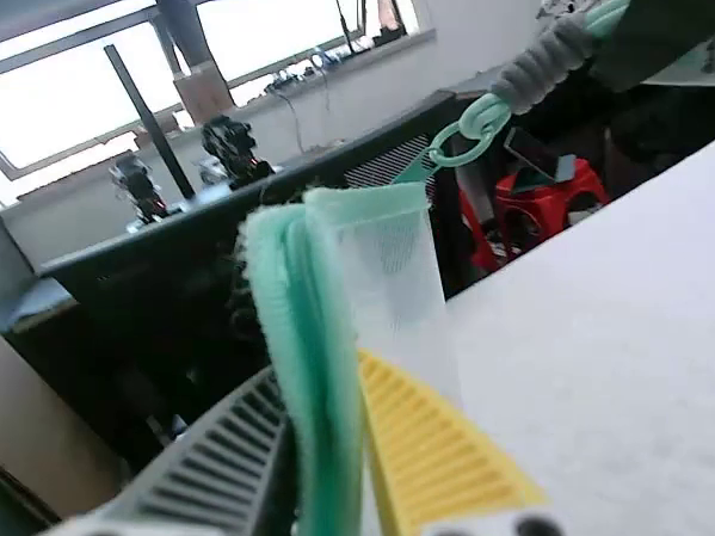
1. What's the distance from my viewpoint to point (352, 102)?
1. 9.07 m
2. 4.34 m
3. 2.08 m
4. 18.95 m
3
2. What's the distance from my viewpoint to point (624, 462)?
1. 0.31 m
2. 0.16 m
1
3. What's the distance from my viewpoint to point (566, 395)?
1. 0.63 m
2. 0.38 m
2
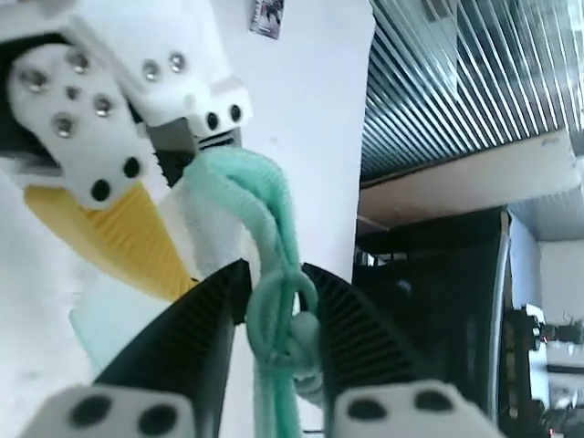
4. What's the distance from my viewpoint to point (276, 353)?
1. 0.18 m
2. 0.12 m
2
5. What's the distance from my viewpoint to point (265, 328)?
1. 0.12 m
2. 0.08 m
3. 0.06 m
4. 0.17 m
1
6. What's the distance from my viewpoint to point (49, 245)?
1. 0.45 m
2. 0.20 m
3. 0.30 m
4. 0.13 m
3
